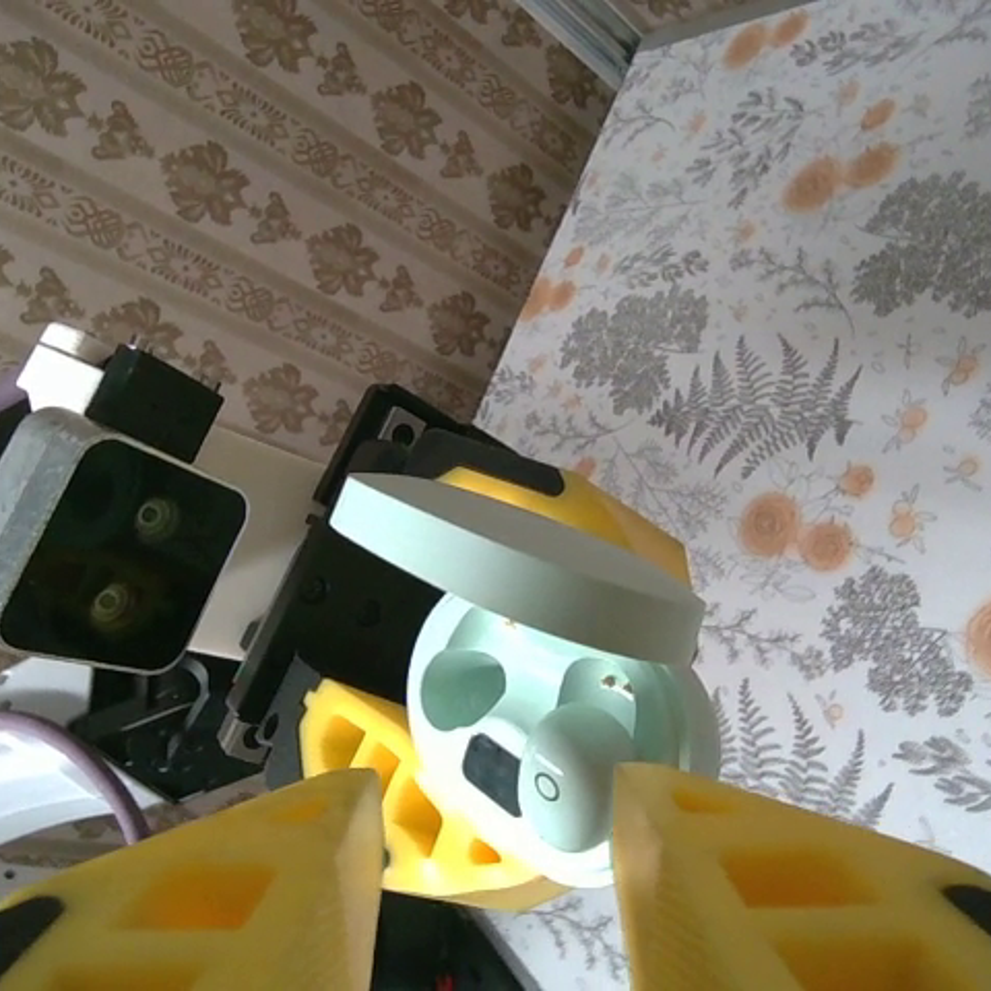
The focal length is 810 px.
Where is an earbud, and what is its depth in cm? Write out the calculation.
Position in the image: (579, 742)
Edge pixels: (550, 842), (594, 707)
Apparent size = sqrt((594 - 550)^2 + (842 - 707)^2) = 142 px
Real size: about 1.8 cm
Depth = focal length * real size / apparent size = 810 * 1.8 / 142 = 10.3 cm
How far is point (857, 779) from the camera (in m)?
0.394
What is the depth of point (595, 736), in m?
0.106
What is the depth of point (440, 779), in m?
0.128
